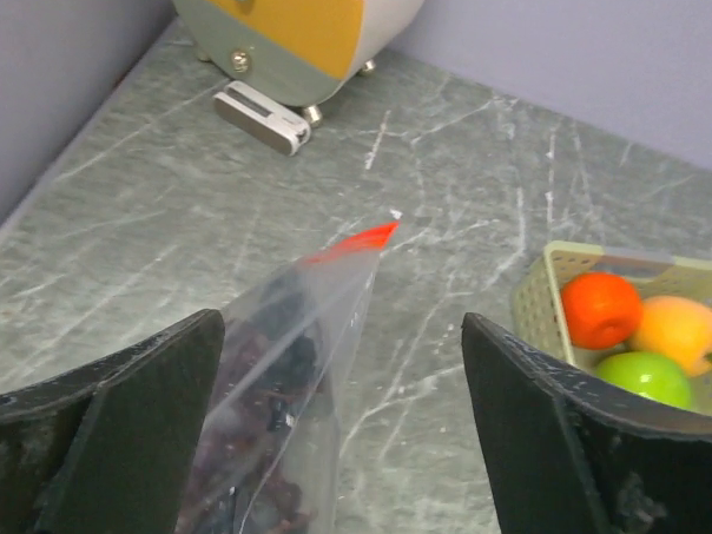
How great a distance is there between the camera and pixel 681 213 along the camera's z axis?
1.982ft

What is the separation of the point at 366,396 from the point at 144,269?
0.738 ft

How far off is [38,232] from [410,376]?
353mm

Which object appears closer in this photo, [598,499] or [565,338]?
[598,499]

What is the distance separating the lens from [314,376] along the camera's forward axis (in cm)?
38.3

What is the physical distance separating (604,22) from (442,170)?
0.257 m

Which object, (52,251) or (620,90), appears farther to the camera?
(620,90)

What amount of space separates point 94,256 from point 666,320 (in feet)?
1.712

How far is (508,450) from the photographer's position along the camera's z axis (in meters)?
0.111

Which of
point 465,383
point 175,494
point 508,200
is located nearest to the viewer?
point 175,494

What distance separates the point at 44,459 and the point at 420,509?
1.145 ft

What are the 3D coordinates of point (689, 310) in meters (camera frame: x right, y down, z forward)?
(0.310, 0.041, 0.422)

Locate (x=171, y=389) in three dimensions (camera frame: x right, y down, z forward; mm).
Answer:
(-46, 30, 114)

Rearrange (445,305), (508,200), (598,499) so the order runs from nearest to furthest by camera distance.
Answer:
(598,499)
(445,305)
(508,200)

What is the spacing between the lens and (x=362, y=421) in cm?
38.6

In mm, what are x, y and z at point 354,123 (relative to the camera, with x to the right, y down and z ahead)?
(-2, -172, 551)

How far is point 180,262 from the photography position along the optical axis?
0.419 m

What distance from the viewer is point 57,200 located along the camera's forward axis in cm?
42.1

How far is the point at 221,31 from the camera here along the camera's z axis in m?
0.471

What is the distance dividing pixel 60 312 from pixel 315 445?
234mm

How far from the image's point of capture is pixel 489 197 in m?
0.542

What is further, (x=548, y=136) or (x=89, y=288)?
(x=548, y=136)

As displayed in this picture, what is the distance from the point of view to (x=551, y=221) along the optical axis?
54.4 centimetres
